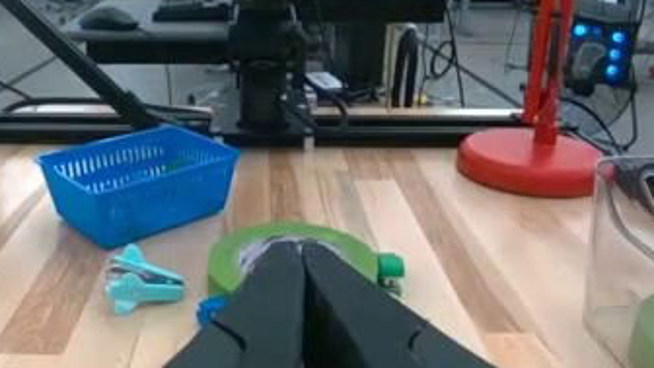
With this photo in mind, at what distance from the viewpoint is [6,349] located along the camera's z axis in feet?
1.219

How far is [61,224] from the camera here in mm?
533

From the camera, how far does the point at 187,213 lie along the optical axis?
54.3cm

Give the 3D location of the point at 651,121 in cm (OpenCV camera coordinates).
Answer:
(182.6, -36.1, 385.9)

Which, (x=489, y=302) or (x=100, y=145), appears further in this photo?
(x=100, y=145)

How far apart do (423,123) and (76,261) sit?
1.604 feet

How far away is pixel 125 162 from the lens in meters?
0.589

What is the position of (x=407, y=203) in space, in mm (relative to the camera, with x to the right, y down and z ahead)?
(74, 18, 617)

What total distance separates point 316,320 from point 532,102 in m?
0.655

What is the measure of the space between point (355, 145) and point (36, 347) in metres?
0.471

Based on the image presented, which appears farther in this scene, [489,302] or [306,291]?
[489,302]

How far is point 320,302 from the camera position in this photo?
0.085 metres

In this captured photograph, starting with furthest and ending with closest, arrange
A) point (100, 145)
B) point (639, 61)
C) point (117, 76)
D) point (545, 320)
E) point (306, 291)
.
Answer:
point (639, 61) → point (117, 76) → point (100, 145) → point (545, 320) → point (306, 291)

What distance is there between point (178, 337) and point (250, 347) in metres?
0.352

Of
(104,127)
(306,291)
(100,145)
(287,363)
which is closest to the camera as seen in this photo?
(287,363)

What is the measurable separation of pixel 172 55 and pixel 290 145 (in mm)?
484

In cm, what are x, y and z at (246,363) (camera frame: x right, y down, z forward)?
(-0.8, 1.8, 6.5)

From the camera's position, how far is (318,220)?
573mm

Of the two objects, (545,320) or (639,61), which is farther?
(639,61)

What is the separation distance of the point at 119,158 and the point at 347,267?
0.528m

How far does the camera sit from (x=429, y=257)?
20.46 inches

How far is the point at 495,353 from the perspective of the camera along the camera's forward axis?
1.349 feet

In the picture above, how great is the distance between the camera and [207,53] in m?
1.139
